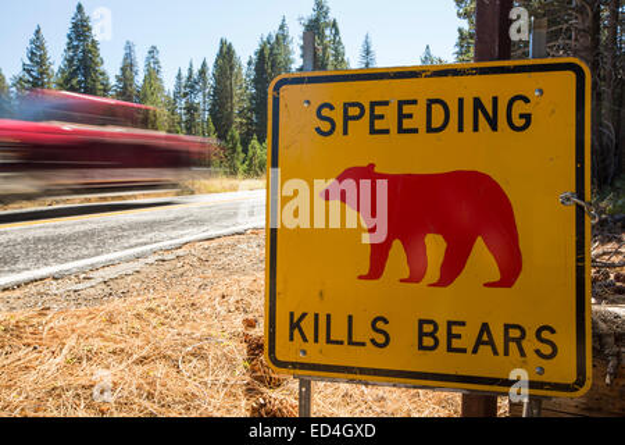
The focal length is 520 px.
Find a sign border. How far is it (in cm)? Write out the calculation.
Position in the image: (579, 223)
Endpoints: (429, 67), (457, 387)
Span in the image = √((457 - 429)² + (387 - 67)²) = 321 px
Physical span ≈ 90.0 cm
Depth = focal length · physical span / span in the image = 520 · 90.0 / 321 = 145.8 cm
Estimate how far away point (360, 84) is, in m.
1.55
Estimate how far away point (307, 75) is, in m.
1.58
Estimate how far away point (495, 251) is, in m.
1.44
